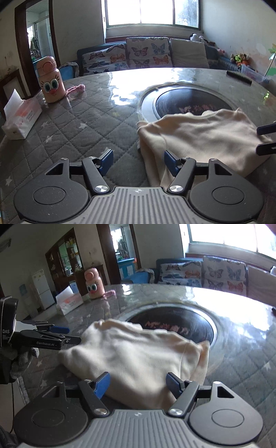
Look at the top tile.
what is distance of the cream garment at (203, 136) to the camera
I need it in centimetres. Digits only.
20.0
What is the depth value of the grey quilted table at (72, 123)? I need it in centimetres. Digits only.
26.9
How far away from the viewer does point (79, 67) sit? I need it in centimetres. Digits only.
155.0
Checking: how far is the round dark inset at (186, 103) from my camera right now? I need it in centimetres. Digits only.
32.7
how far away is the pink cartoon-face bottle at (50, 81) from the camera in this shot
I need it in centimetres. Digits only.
31.4
